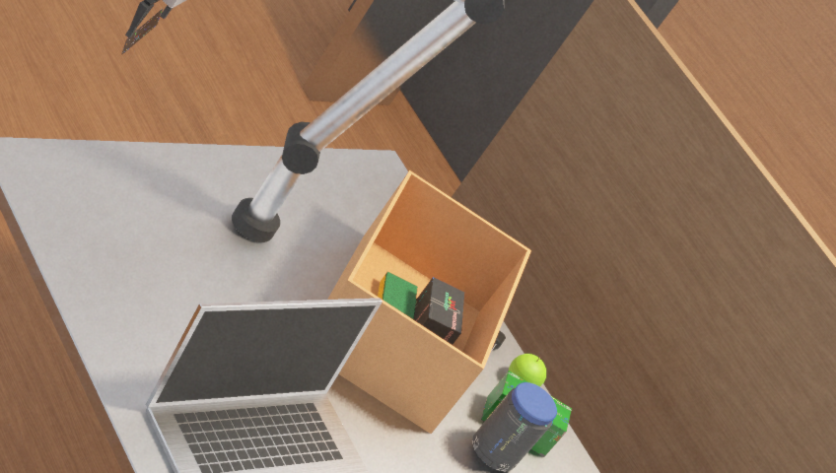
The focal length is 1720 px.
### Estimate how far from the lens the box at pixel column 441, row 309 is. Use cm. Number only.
296

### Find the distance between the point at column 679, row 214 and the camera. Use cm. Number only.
320

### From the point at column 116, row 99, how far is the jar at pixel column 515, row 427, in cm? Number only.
173

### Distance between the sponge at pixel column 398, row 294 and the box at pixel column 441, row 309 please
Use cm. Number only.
10

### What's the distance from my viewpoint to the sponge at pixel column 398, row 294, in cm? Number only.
301

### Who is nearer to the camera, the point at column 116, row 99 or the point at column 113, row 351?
point at column 113, row 351

